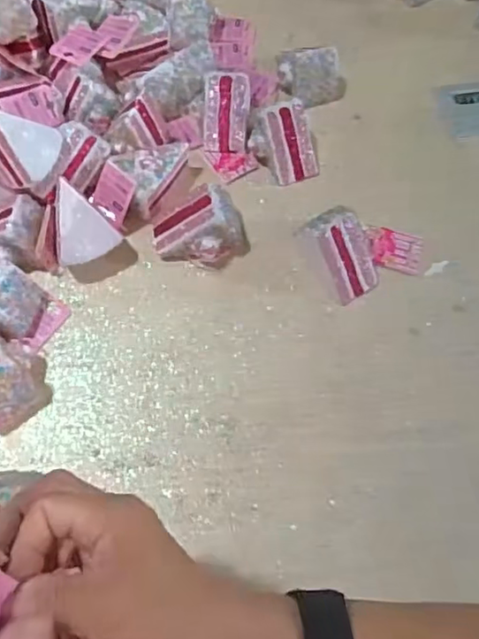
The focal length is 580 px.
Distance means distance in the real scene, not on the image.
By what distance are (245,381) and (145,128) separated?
0.293m

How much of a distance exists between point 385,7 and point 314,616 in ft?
2.767

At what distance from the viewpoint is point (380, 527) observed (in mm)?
575

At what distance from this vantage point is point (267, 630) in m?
0.291

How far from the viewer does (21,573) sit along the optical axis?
286 mm

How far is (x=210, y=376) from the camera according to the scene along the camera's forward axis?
0.597 meters

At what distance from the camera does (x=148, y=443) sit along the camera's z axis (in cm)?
57.5

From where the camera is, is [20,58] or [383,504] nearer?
[383,504]

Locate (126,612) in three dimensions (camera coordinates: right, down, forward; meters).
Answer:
(-0.050, 0.127, 0.275)

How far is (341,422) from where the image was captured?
0.600m

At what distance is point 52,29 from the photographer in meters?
0.677

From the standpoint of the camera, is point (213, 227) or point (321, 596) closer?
point (321, 596)

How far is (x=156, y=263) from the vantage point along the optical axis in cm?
63.7

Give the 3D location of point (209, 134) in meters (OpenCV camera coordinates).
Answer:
(-0.037, -0.224, 0.682)

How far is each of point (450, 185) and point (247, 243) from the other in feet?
0.868

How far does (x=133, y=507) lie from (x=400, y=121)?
635 mm

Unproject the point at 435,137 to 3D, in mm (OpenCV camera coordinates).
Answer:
(249, -232, 731)

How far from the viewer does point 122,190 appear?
0.607 meters

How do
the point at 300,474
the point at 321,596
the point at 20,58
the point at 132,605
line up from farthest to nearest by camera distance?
the point at 20,58, the point at 300,474, the point at 321,596, the point at 132,605

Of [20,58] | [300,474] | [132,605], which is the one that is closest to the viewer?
[132,605]

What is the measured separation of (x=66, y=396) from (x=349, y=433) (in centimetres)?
27.9

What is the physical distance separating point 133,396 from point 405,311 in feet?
0.975

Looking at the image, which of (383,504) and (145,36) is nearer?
(383,504)
